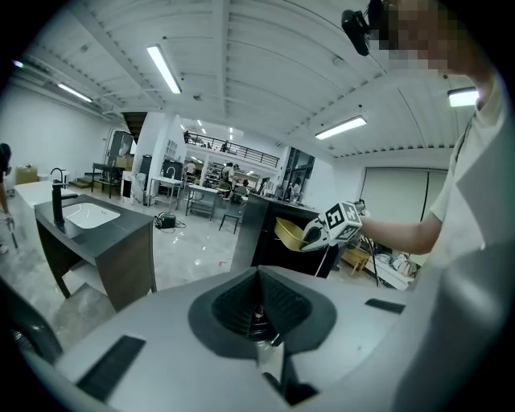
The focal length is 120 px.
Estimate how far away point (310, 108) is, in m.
1.906
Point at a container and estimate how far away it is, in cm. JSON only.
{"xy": [287, 232], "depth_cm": 38.9}
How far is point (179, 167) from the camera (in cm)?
303.6
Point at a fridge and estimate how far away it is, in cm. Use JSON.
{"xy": [261, 230], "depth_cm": 45.2}
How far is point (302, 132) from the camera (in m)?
2.861
